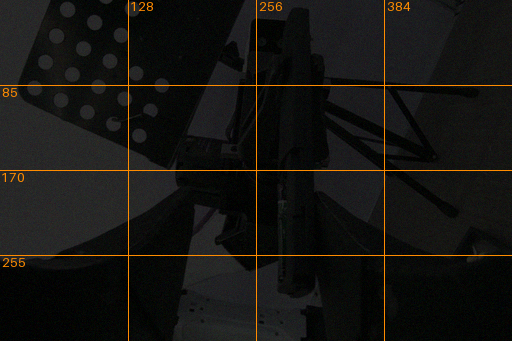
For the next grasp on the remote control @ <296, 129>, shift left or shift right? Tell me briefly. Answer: Should be right.
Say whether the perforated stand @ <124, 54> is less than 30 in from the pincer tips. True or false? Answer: True
